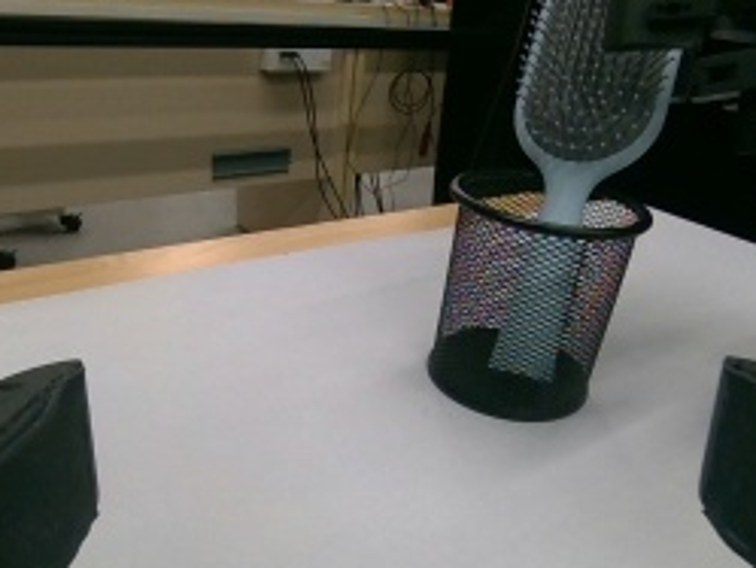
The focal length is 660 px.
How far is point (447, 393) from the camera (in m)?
0.329
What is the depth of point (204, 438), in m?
0.286
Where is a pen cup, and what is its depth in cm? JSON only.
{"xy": [535, 271], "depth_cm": 27.8}
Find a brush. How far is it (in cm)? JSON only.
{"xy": [596, 95], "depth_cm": 30.9}
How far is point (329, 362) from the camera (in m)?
0.350
